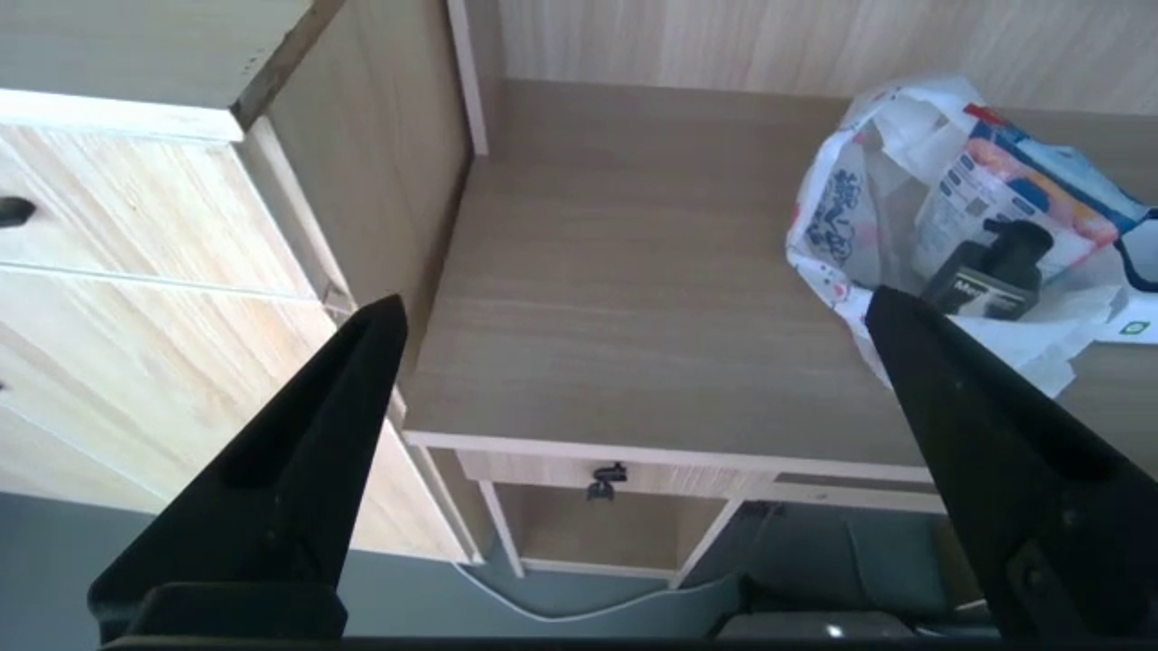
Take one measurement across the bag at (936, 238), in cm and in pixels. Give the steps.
Physical span: about 24.9 cm
Opposite edges: (815, 159), (1092, 340)
Span in the image = sqrt((1092 - 815)^2 + (340 - 159)^2) = 331 px
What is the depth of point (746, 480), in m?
0.546
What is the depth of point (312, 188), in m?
0.352
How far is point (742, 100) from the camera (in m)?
0.715
